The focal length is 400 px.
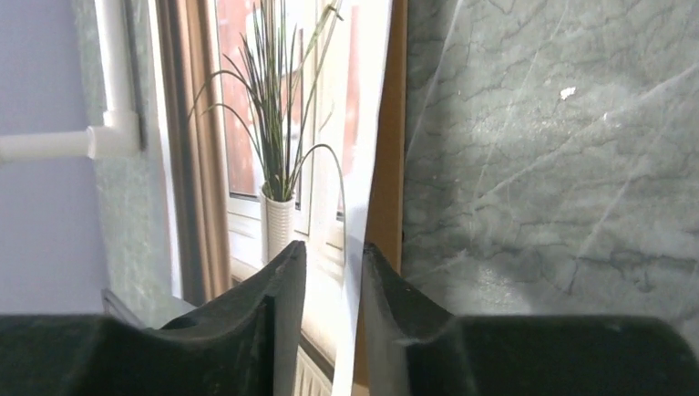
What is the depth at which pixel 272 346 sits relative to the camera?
0.084 meters

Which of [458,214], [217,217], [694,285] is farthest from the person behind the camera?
[217,217]

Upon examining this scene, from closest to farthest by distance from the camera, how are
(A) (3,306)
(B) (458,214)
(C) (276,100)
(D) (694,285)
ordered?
(D) (694,285), (B) (458,214), (C) (276,100), (A) (3,306)

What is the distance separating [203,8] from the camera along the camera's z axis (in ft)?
0.921

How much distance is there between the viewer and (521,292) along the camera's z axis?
0.139 meters

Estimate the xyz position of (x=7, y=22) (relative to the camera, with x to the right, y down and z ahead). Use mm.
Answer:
(-504, -258, 577)

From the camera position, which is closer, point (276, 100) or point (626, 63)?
point (626, 63)

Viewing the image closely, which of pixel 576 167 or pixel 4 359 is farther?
pixel 576 167

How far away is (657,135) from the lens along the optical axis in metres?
0.106

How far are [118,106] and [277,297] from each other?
16.08 inches

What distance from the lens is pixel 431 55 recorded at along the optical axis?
0.506 feet

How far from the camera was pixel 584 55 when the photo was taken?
116 mm

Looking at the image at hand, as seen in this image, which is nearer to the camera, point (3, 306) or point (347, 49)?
point (347, 49)

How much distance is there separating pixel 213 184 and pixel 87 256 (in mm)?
511

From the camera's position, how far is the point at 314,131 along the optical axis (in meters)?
0.196

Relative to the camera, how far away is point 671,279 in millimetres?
107

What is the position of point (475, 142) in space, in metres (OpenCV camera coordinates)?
(0.046, -0.020, 0.145)

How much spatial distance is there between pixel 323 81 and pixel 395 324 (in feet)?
0.465

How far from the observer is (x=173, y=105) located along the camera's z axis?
346 millimetres

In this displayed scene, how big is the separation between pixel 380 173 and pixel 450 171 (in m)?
0.032

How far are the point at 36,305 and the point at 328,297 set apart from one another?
671 mm

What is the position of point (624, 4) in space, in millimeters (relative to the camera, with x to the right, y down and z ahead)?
(75, -53, 108)

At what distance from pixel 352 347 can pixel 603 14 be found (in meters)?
0.152
